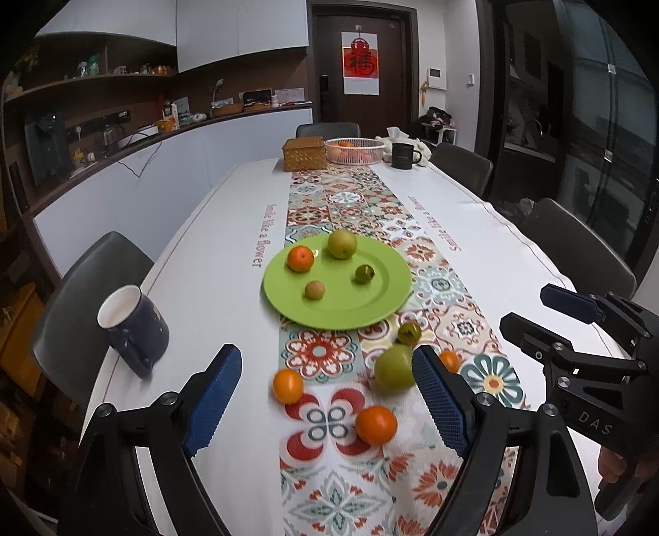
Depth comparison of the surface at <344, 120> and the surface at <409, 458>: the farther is the surface at <344, 120>.
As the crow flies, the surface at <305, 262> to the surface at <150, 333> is 25 cm.
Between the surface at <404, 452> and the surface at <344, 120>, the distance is 249 cm.
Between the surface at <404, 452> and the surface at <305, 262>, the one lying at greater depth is the surface at <305, 262>.
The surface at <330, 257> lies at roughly 43 cm from the camera.
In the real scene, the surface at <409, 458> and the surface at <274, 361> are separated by 19 cm, point to point.
